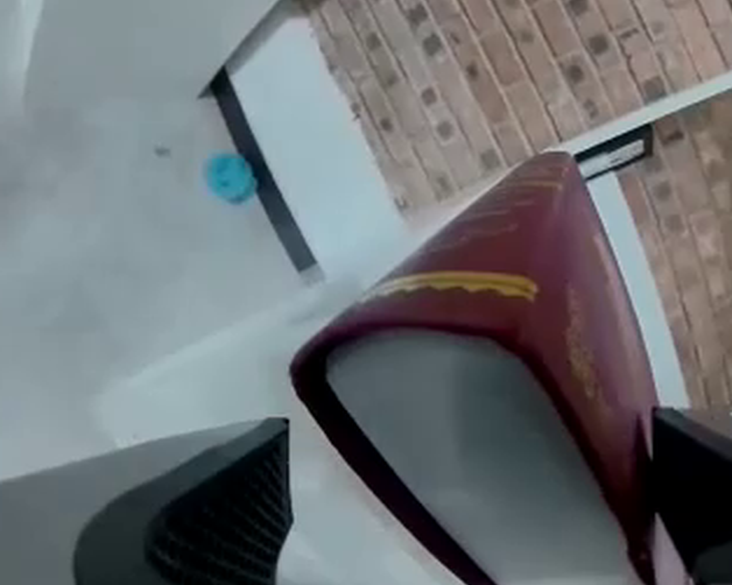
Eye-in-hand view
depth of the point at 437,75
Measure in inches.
approx. 25.6 in
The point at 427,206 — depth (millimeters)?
approx. 792 mm
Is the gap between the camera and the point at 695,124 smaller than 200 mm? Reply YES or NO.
NO
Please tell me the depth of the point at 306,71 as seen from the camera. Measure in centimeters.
approx. 79.0 cm
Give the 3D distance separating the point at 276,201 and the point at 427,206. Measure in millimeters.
approx. 412 mm
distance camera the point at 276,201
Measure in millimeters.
approx. 947 mm
